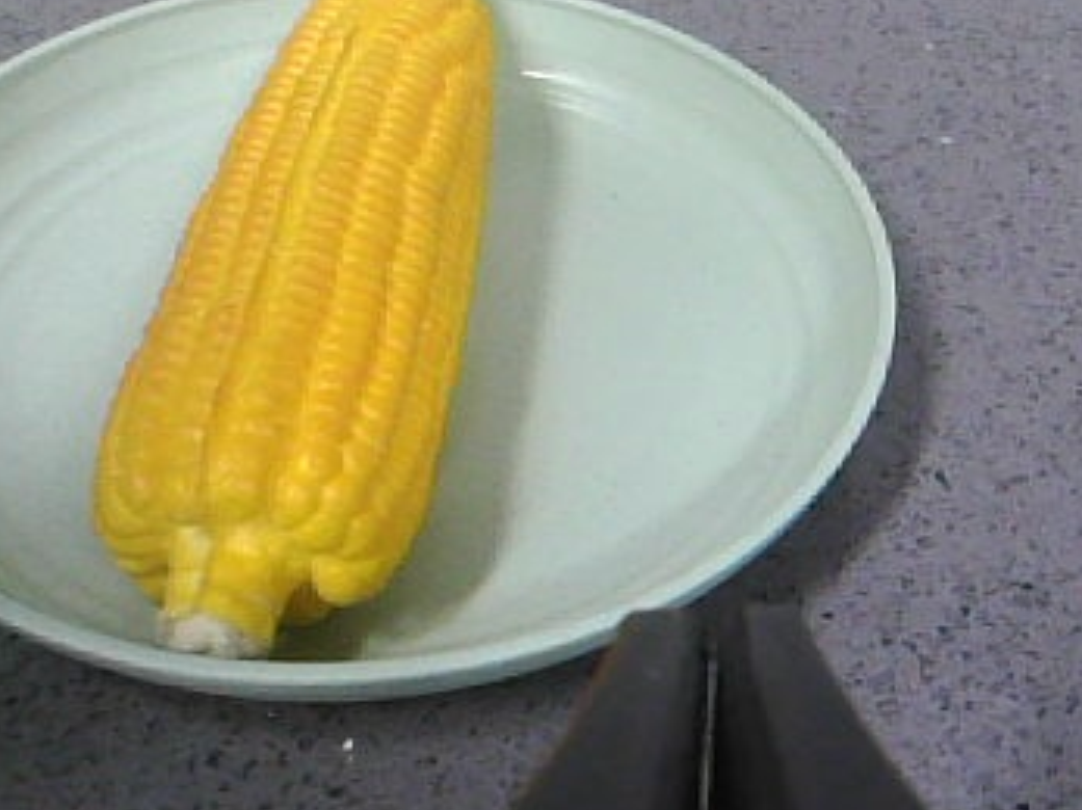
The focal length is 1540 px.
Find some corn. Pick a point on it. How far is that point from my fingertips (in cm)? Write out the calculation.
Where the fingertips would meet: pixel (718, 721), depth ≈ 12.0 cm
Corn: pixel (275, 419), depth ≈ 22.8 cm
Ahead = object depth - fingertip depth = 22.8 - 12.0 = 10.8 cm
Right of the fingertips ≈ -6.5 cm
Down from the fingertips ≈ -1.8 cm
Straight-line distance = √(ahead² + right² + down²) = √(10.8² + (-6.5)² + (-1.8)²) = 12.7 cm
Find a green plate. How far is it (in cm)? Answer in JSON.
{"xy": [687, 294], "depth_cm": 30.0}
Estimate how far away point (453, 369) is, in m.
0.26
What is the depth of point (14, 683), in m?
0.24
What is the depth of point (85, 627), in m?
0.22
